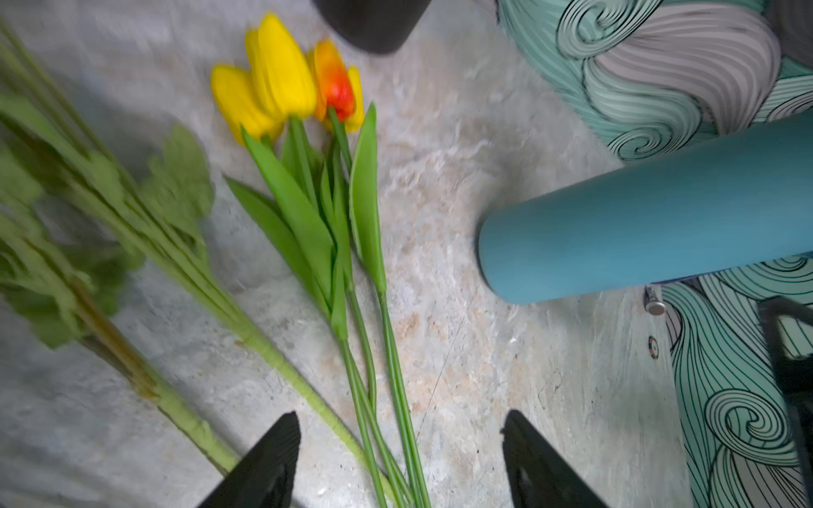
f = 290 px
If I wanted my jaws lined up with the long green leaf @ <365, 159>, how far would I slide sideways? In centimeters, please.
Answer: 2.4 centimeters to the left
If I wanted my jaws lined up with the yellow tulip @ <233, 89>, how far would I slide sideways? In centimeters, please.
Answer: 10.1 centimeters to the left
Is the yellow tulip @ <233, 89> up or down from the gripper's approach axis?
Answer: Up
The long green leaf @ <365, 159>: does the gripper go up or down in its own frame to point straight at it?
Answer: Up
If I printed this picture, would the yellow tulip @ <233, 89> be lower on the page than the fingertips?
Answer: No
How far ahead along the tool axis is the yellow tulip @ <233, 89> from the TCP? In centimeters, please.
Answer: About 13.4 centimeters
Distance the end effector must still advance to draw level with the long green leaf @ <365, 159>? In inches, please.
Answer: About 5.4 inches
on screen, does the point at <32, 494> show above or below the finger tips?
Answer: Below
